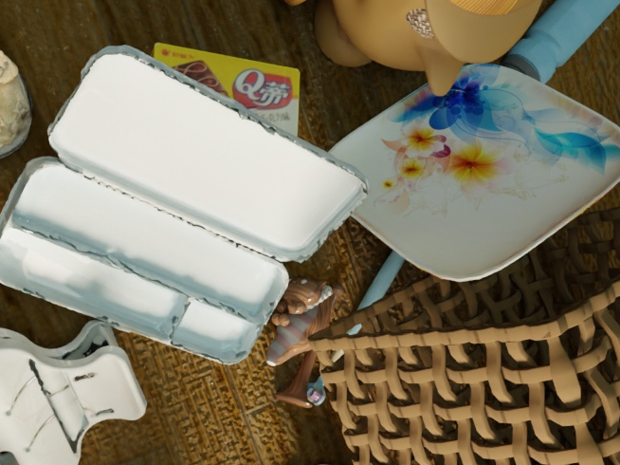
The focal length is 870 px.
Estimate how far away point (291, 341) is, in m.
0.644
